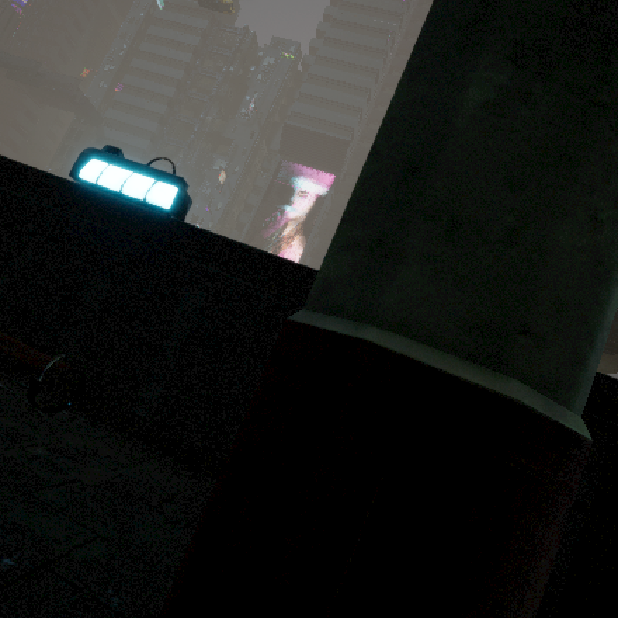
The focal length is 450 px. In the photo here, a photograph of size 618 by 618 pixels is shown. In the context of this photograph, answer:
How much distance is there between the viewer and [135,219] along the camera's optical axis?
14.0 feet

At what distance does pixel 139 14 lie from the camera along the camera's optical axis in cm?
6982

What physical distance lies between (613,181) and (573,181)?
130 millimetres

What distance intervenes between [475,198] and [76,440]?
301cm

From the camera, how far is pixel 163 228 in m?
4.24

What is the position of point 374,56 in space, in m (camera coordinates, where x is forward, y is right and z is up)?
(62.04, 8.36, 33.83)

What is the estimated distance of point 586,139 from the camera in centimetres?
122

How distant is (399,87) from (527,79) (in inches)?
13.9

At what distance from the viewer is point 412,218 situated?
122 cm

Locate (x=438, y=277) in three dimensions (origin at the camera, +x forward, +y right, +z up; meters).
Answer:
(1.16, 0.31, 0.08)

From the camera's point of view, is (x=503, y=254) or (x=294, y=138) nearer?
(x=503, y=254)

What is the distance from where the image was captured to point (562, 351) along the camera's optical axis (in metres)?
1.18

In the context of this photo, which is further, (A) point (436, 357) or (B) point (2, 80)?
(B) point (2, 80)

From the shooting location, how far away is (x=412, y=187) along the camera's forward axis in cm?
126

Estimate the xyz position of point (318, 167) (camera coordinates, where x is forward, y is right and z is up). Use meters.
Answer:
(62.16, 0.91, 19.32)

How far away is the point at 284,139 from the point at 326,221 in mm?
12461

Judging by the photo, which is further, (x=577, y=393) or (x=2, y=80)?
(x=2, y=80)

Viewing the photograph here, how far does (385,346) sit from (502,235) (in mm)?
404

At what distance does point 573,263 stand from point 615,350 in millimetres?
20525

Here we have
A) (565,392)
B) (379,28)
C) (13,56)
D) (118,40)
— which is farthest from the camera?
(118,40)

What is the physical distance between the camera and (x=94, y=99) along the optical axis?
67.0 metres

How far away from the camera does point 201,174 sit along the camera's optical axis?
64.9m

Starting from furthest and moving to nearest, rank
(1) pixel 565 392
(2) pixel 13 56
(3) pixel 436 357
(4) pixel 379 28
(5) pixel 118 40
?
(5) pixel 118 40
(4) pixel 379 28
(2) pixel 13 56
(1) pixel 565 392
(3) pixel 436 357
